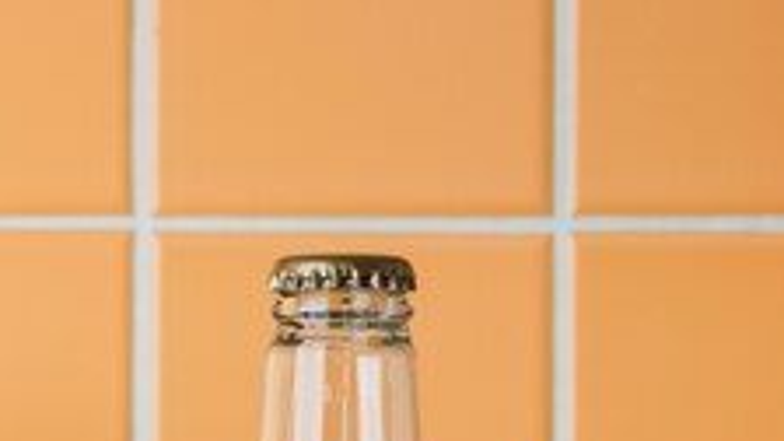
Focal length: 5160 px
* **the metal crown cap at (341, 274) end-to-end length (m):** 0.027
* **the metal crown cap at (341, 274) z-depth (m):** 0.979
